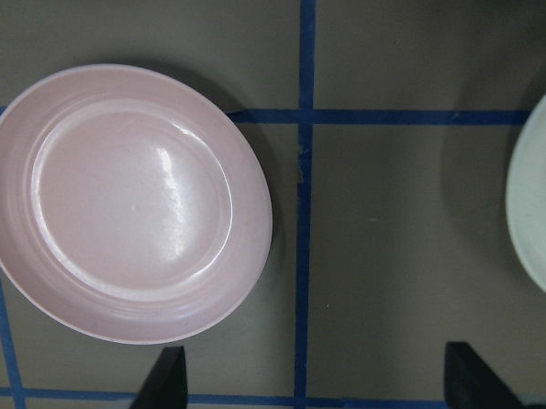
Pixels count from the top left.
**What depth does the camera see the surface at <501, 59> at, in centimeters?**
24.7

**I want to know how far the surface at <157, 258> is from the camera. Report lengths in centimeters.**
29.2

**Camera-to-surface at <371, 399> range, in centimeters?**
33.0

